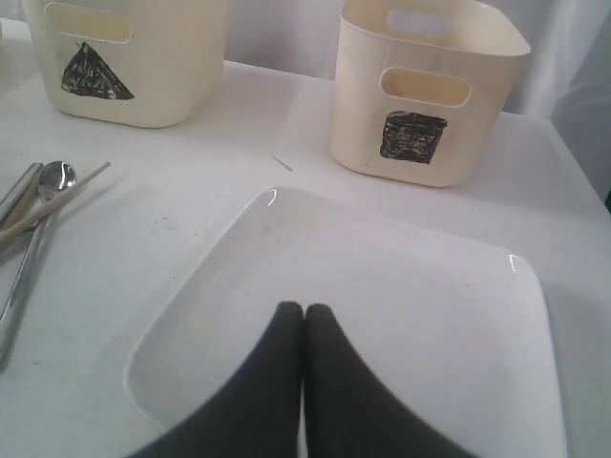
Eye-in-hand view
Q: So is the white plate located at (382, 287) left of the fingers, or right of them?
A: For the white plate located at (382, 287), it's right.
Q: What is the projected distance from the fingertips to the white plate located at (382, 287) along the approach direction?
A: Approx. 222 mm.
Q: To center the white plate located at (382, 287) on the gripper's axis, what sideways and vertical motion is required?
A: Go 64 mm to the right and 115 mm down.
